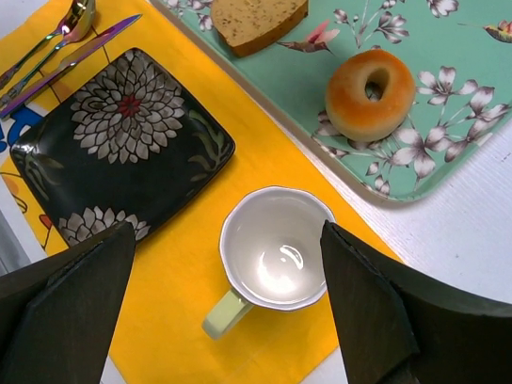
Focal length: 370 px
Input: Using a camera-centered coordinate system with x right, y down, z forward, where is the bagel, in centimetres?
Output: (13.4, -10.1, 38.6)
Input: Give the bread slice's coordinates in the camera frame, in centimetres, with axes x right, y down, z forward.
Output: (1.6, -20.4, 42.0)
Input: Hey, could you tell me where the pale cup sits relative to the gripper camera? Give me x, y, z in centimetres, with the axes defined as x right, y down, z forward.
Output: (3.1, 5.7, 34.4)
